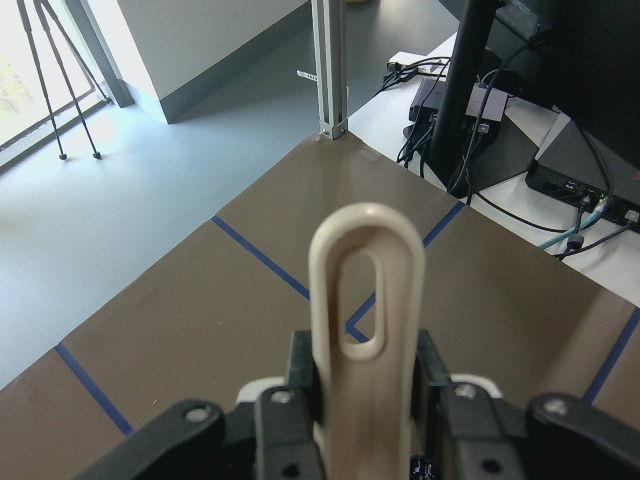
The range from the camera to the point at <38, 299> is 1.553 metres.
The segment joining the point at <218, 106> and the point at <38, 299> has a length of 1.037 metres.
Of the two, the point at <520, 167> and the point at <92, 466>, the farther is the point at <520, 167>.
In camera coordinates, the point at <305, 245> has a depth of 0.594 metres.
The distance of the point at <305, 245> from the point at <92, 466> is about 0.509 metres.
